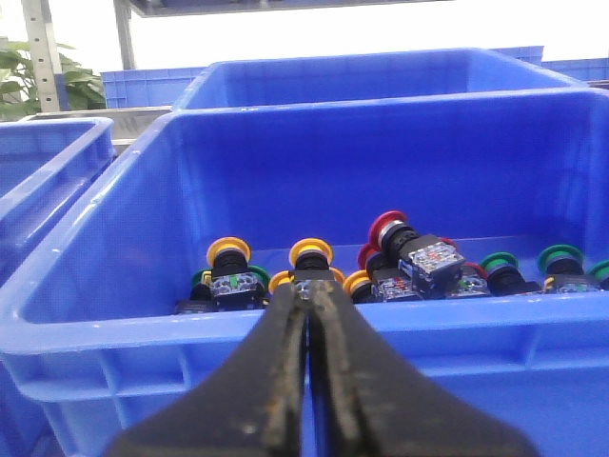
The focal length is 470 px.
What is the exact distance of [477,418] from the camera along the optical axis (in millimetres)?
61

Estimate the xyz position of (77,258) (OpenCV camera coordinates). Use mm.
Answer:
(-118, 26, 243)

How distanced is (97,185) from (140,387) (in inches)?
6.26

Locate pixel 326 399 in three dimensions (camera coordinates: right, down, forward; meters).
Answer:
(0.004, 0.033, 0.081)

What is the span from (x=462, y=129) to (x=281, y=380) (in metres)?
0.432

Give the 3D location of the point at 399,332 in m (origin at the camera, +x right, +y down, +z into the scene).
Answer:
(0.035, 0.047, 0.176)

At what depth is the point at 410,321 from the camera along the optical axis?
170mm

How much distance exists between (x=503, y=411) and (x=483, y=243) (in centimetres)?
32.7

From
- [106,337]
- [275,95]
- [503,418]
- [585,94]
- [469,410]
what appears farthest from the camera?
[275,95]

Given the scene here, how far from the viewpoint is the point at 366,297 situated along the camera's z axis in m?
0.393

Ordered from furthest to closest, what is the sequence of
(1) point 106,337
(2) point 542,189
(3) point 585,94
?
(2) point 542,189, (3) point 585,94, (1) point 106,337

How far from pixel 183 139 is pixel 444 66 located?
0.480 meters

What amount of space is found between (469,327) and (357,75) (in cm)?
64.3

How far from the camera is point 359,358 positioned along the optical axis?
0.257 ft

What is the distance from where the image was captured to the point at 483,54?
701 mm

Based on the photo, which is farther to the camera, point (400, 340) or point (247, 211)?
point (247, 211)

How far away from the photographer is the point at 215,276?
1.237 feet

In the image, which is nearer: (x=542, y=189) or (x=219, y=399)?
(x=219, y=399)

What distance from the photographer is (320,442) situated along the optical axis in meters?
0.082

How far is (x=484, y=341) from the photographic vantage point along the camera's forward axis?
183 millimetres

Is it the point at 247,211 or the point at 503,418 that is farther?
the point at 247,211

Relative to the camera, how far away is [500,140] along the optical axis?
1.531ft
